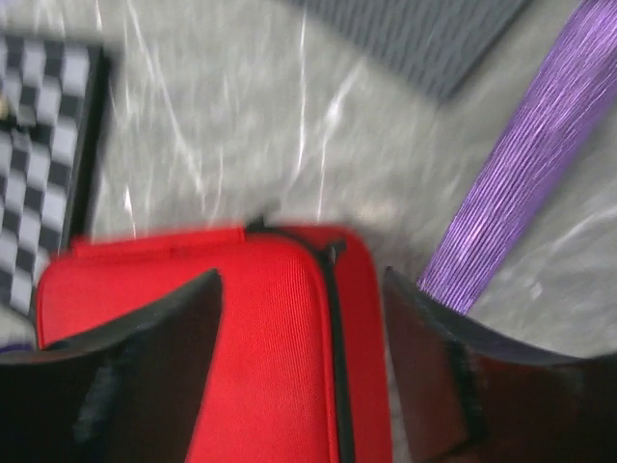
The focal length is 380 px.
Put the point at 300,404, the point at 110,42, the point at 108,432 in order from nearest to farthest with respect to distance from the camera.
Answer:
the point at 108,432 → the point at 300,404 → the point at 110,42

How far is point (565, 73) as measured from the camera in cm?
19.7

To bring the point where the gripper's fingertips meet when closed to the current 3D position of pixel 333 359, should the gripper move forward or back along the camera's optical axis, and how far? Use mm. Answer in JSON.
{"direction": "forward", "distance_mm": 41}

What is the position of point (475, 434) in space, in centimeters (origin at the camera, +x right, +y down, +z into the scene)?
(2.7, 3.5, 6.4)

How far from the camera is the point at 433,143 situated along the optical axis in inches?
10.28

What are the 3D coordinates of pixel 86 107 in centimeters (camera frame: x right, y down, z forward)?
(-22.9, -12.2, 37.5)

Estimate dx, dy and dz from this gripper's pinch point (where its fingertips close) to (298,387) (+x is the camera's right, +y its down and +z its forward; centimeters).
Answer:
(-0.4, 6.3, 4.6)

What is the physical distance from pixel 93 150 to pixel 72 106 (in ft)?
0.155

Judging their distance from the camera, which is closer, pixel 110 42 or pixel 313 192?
pixel 313 192

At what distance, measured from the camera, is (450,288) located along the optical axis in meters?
0.225

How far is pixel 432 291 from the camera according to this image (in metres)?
0.231

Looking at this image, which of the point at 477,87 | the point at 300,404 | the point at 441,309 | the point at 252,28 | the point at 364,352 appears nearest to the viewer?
the point at 441,309

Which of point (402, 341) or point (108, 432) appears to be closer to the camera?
point (108, 432)

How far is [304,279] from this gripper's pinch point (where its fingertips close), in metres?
0.046

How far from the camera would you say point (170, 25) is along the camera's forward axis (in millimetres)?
355

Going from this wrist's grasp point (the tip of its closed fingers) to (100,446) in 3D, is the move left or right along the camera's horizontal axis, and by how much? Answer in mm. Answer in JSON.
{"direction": "left", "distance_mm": 34}

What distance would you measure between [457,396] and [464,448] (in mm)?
12

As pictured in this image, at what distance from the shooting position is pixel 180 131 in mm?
352

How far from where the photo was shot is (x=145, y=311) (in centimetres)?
9.9

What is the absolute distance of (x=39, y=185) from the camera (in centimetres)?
40.8

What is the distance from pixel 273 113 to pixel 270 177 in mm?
52

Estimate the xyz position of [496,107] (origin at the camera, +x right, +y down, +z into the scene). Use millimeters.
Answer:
(117, -79, 244)

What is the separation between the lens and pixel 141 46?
1.216 feet

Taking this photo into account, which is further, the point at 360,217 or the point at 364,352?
the point at 360,217

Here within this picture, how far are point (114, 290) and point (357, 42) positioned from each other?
0.775 feet

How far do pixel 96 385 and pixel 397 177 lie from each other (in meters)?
0.238

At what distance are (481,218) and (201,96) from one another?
0.260 meters
